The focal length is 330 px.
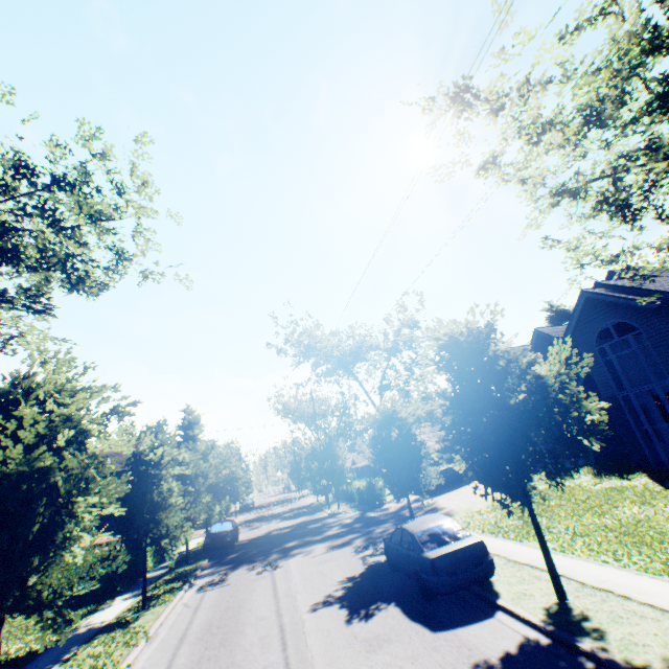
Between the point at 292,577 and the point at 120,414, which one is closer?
the point at 120,414

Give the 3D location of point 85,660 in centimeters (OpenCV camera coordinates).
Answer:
(-668, 872, 896)

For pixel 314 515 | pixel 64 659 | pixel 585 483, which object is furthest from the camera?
pixel 314 515

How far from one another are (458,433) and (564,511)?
10175 mm

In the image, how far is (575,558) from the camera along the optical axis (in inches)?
373

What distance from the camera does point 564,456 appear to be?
24.7ft

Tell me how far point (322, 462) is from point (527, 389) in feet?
87.5

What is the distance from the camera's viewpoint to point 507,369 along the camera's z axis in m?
9.25

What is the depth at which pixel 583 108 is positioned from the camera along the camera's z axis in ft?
28.0

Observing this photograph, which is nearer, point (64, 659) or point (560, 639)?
point (560, 639)

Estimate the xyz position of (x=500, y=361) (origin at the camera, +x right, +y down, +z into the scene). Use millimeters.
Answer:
(4427, 712, 8938)

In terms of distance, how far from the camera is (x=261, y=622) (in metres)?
9.51

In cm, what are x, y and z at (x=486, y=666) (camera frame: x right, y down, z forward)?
(267, 583, 588)

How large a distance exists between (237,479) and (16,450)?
141ft

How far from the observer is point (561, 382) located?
7785 mm

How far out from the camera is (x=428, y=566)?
28.4ft

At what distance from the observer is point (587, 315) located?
17.8 meters

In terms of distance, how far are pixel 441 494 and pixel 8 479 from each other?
83.0 feet

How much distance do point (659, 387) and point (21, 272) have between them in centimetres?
2525

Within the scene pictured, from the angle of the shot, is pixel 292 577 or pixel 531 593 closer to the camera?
pixel 531 593

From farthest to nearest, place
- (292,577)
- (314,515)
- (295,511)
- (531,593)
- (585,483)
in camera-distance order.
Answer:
(295,511) → (314,515) → (585,483) → (292,577) → (531,593)

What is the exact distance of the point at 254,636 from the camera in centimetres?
875

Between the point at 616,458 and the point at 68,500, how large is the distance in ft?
88.8
